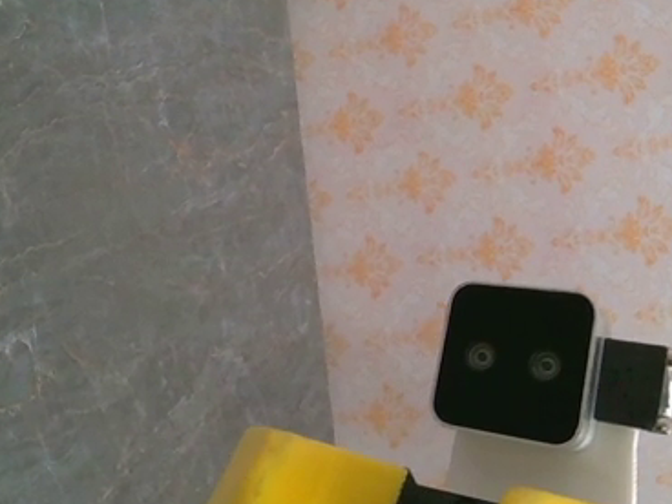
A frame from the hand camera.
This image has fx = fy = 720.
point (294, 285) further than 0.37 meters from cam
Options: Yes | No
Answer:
Yes
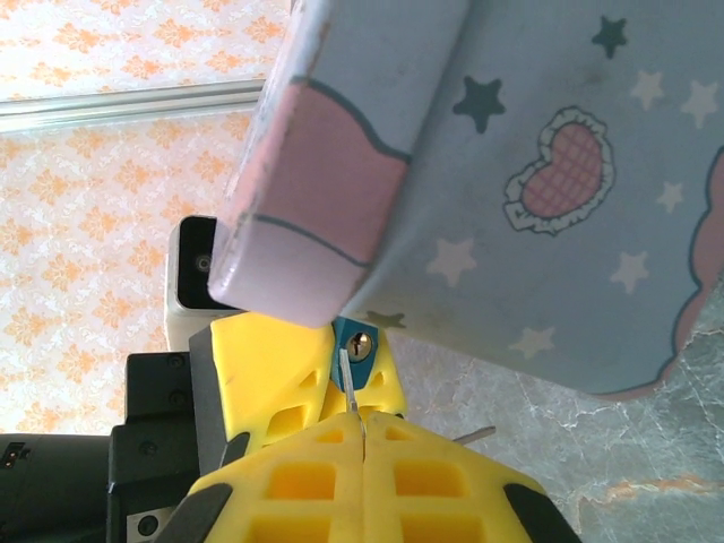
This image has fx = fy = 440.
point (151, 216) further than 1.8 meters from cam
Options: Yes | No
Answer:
No
